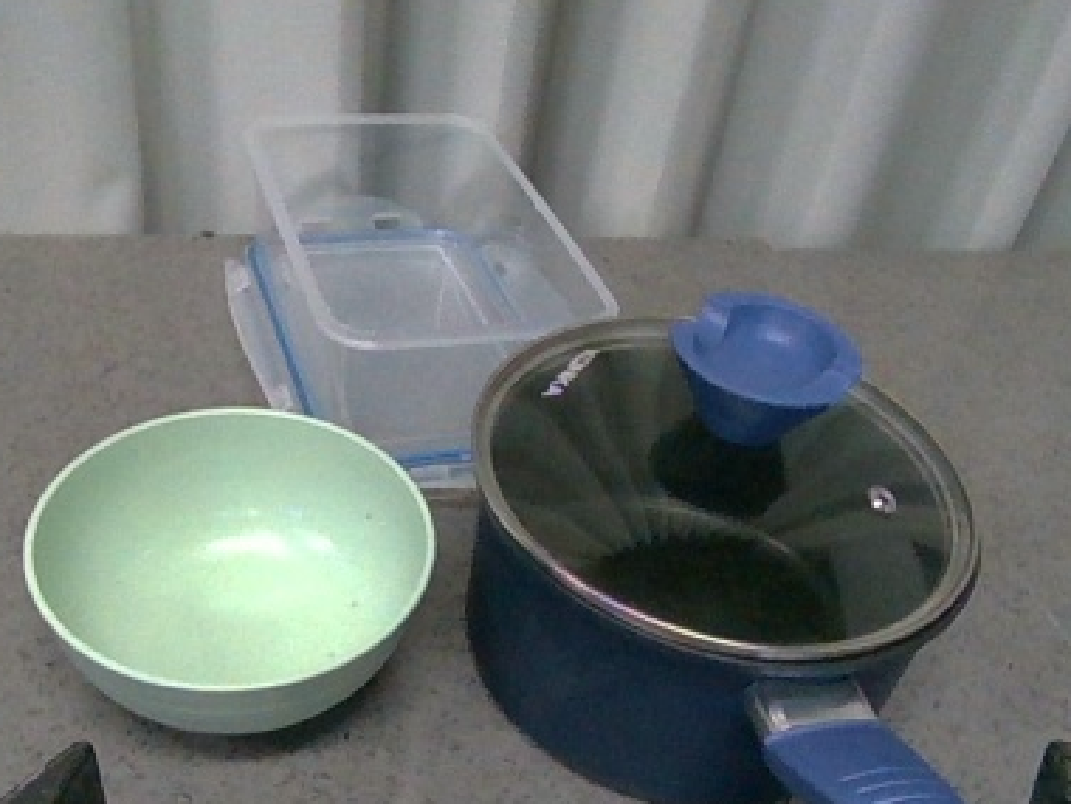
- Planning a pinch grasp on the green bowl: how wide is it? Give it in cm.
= 12.9
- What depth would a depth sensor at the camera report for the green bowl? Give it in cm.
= 42.5
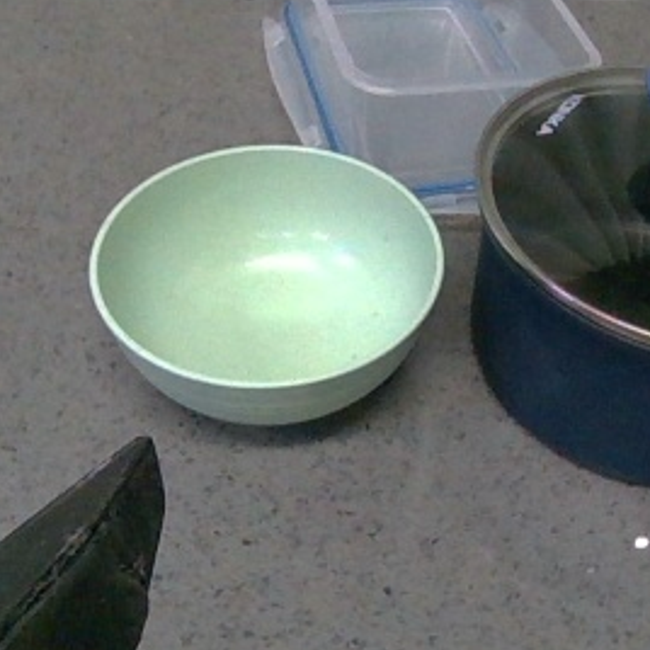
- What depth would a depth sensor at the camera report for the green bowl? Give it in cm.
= 42.5
